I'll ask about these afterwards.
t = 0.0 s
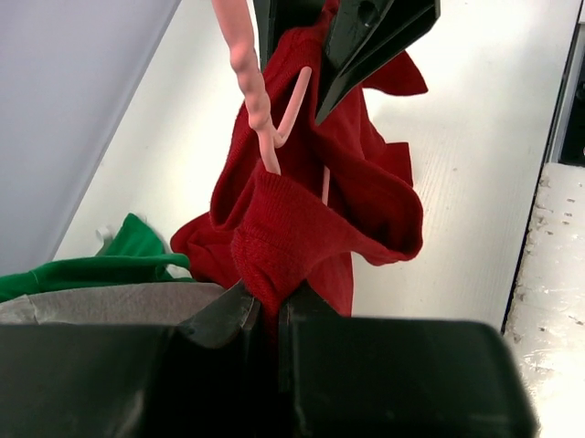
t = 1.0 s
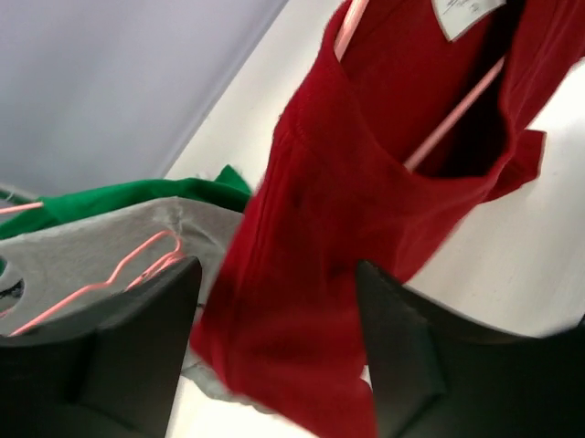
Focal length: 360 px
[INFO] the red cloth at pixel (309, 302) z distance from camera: 0.147 meters
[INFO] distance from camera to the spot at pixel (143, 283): 0.110 meters
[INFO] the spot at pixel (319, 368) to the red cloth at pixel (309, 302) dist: 0.036 meters
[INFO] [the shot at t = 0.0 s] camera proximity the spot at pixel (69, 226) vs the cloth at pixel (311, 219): the cloth at pixel (311, 219)
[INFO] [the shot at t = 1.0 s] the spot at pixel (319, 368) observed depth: 0.160 meters
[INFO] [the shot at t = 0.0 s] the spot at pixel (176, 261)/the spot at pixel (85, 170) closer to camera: the spot at pixel (176, 261)
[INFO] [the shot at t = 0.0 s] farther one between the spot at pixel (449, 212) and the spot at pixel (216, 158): the spot at pixel (216, 158)
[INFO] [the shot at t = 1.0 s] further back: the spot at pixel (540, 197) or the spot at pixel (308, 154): the spot at pixel (540, 197)
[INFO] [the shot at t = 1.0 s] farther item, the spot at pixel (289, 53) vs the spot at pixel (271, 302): the spot at pixel (289, 53)
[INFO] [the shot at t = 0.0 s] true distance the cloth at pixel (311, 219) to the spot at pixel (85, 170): 0.704 meters
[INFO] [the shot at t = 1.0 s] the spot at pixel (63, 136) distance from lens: 0.591 meters
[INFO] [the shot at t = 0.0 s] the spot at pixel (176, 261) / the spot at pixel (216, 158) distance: 0.232 meters
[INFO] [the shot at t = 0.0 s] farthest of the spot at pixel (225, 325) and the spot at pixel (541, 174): the spot at pixel (541, 174)
